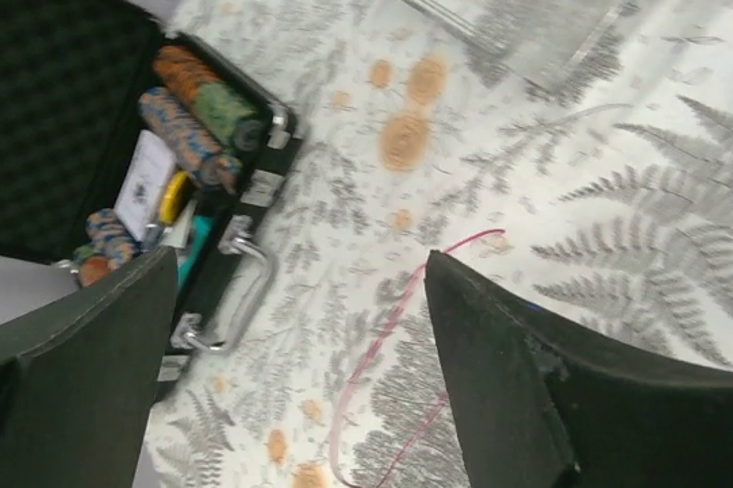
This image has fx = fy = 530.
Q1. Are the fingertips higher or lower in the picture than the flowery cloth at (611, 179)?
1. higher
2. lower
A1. 2.

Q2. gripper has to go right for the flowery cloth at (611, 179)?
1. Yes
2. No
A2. 1.

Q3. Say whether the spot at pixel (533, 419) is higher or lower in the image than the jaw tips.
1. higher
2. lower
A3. 2.

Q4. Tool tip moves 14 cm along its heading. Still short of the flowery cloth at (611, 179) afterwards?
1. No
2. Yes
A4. 1.

